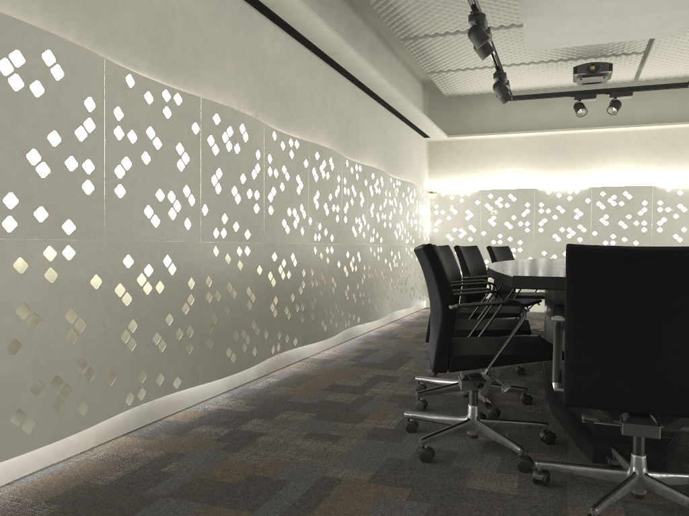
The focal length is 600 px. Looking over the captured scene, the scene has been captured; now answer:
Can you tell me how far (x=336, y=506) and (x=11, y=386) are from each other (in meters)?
1.03

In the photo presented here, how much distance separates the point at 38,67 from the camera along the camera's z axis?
1841mm

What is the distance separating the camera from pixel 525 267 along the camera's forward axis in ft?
8.55

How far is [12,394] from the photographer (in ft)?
5.84

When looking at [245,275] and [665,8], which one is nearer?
[245,275]

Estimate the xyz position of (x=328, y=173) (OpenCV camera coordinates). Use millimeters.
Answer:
(-108, -579, 4091)

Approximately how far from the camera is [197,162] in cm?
266

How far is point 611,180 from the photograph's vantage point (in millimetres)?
6573

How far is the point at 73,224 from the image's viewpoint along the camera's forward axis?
2077 mm

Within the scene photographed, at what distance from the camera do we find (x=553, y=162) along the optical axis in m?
6.78

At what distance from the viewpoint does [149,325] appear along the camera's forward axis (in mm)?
2372

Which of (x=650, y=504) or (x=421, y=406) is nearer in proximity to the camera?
(x=650, y=504)

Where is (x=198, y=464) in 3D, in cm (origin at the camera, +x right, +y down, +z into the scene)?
(-49, 70, 202)

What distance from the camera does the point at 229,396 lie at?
292 cm

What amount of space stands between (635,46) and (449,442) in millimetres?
4393

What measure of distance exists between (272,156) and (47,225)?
1601 mm

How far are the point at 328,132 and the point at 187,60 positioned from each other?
66.5 inches

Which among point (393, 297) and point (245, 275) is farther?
point (393, 297)

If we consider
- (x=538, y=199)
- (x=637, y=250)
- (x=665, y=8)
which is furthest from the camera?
(x=538, y=199)

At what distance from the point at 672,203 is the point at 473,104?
2.43 m

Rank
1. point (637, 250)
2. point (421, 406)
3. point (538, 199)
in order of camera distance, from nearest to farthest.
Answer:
point (637, 250) → point (421, 406) → point (538, 199)

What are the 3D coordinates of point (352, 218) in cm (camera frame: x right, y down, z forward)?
(6, -30, 457)

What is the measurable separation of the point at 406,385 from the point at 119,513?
1.81 m
